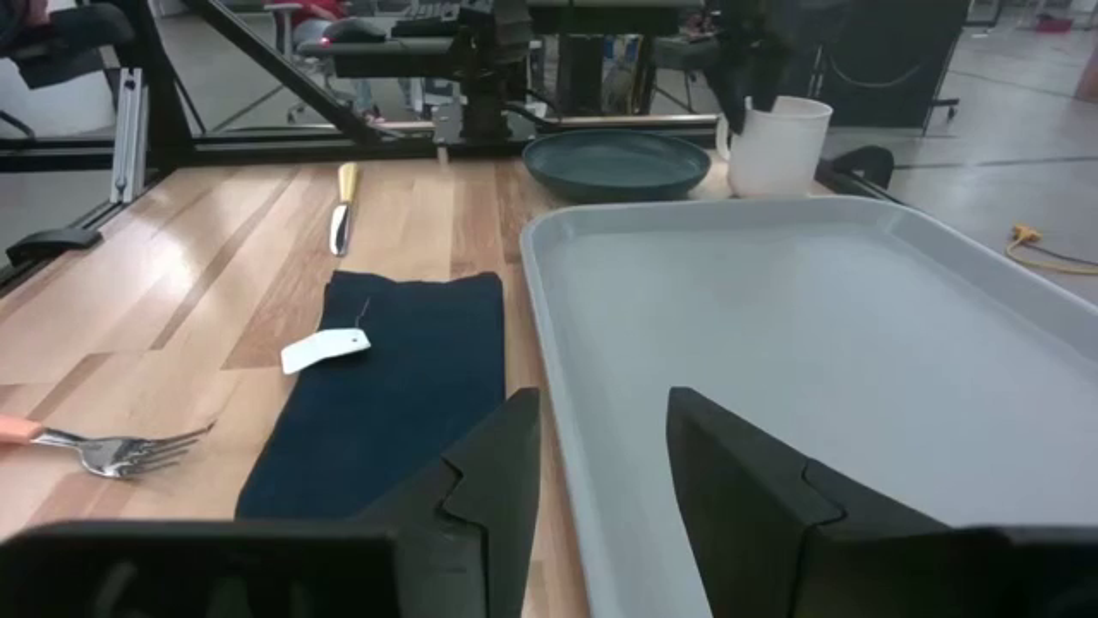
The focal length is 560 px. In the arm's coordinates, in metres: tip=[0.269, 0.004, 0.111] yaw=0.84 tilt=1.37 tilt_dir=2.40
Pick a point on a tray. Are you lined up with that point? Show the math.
Tray: pixel (855, 327)
Going straight down, the gripper lands: below the picture
Error right in the picture ≈ 0.199 m
Error up in the picture ≈ 0.228 m
Picture right, in the arm's axes = (cos(yaw), sin(yaw)) = (cos(0.84), sin(0.84)) = (0.667, 0.745)
Picture up, in the arm's axes = (-sin(yaw), cos(yaw)) = (-0.745, 0.667)
Move = error right · picture right + error up · picture up = 0.199 · (0.667, 0.745) + 0.228 · (-0.745, 0.667) = (-0.037, 0.300) m
New position = tip + move = (0.269, 0.004) + (-0.037, 0.300) = (0.232, 0.304) m
Distance to move = √((-0.037)² + 0.300²) = 0.302 m
Lined up (within 0.02 m)? 0.302 ≥ 0.02, so no
